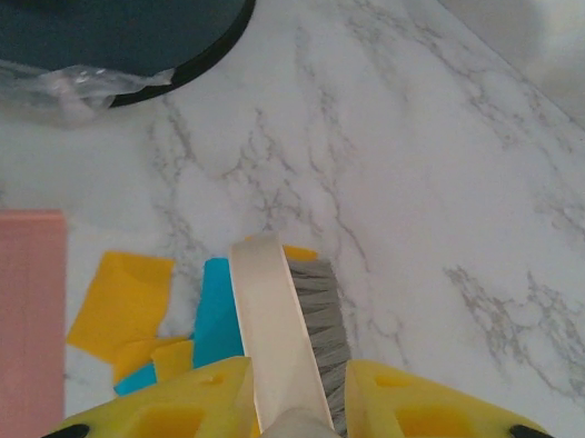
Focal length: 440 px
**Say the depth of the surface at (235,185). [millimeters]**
It's roughly 257 mm from the lens.

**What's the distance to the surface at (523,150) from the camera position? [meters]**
I'd say 0.304 m.

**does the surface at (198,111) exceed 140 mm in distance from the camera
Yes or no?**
Yes

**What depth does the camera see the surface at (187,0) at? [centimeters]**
Roughly 22.6 cm from the viewpoint.

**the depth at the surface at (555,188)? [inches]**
Its depth is about 11.7 in.

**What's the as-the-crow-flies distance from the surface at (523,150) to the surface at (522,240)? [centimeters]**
It's about 6.9 cm.

